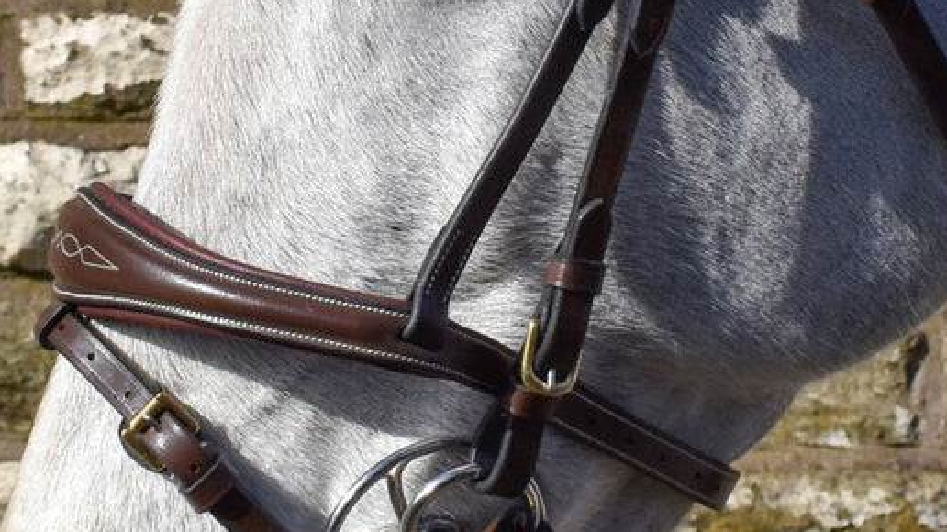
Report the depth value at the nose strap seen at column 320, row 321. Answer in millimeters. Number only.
900

